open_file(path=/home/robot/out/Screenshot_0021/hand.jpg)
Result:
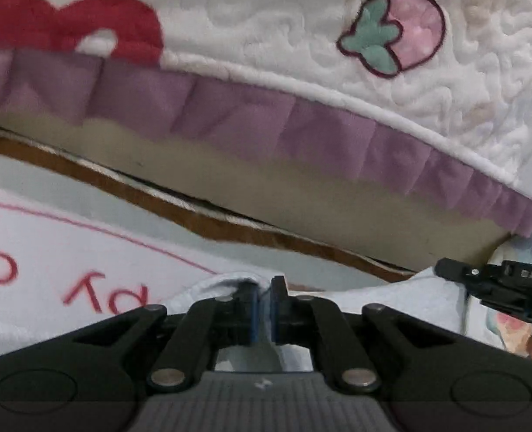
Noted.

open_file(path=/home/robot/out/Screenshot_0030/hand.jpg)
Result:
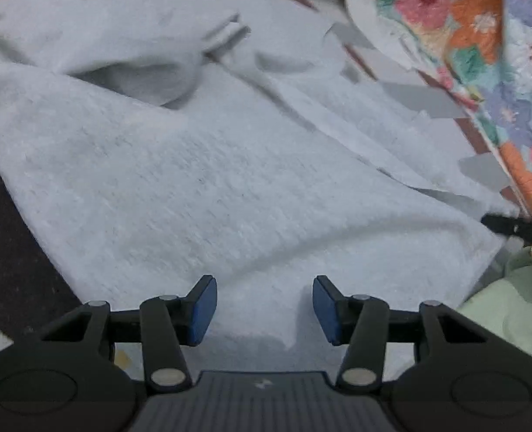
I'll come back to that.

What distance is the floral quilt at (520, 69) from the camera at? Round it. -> Roughly 16 inches.
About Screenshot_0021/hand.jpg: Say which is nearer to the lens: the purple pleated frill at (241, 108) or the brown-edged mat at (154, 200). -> The purple pleated frill, I think.
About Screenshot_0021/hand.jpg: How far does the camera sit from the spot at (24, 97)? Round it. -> I'd estimate 6 inches.
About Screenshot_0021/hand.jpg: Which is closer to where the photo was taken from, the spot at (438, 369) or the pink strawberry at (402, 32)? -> The spot at (438, 369) is in front.
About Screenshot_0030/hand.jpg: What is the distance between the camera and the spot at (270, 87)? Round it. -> The depth is 10 inches.
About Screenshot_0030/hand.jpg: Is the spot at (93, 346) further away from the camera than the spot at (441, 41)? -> no
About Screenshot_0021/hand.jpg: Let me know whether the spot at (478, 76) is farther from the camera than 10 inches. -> no
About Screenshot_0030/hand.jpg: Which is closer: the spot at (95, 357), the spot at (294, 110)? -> That's the spot at (95, 357).
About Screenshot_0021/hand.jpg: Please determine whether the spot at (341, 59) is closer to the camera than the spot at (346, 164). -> yes
